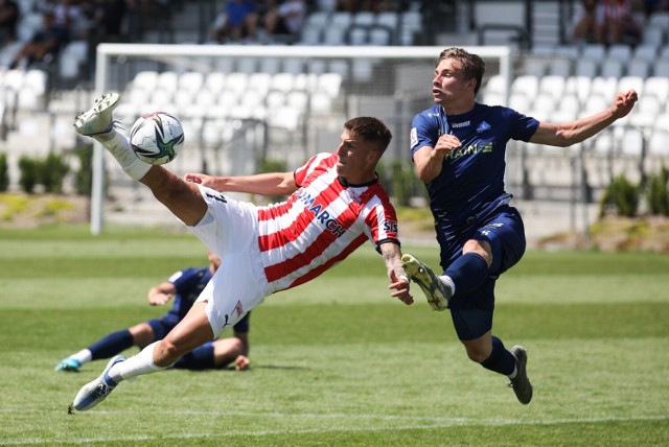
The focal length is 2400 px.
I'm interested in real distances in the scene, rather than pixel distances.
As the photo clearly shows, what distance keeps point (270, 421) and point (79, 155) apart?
33.0 metres

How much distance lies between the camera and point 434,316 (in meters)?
27.0

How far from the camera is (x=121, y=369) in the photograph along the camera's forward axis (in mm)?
14281

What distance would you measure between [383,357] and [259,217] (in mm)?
6731

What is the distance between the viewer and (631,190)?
42.4 m

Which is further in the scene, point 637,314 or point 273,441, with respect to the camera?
point 637,314

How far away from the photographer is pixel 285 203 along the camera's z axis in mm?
15203

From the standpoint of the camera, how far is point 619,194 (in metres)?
42.7

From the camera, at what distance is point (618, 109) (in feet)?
50.3

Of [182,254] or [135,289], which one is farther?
[182,254]

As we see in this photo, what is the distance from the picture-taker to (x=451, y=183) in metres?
15.3

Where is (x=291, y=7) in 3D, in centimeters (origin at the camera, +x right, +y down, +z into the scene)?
(-103, -512, 5687)

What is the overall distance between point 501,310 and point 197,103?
65.0 feet

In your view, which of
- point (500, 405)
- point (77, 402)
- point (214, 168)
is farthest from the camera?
point (214, 168)

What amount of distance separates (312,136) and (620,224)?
6.26 m

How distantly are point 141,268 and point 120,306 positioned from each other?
22.1ft

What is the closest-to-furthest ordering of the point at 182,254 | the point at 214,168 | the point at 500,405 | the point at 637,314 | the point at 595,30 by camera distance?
the point at 500,405, the point at 637,314, the point at 182,254, the point at 214,168, the point at 595,30

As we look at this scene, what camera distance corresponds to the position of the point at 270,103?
4616 cm

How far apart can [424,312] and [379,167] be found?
704 inches

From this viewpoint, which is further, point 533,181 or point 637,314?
point 533,181

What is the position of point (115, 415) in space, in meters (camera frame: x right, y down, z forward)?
(-1.47, 1.28, 16.06)

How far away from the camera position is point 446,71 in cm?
1538

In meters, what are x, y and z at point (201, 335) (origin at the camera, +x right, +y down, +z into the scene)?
(-0.77, 0.65, 13.94)
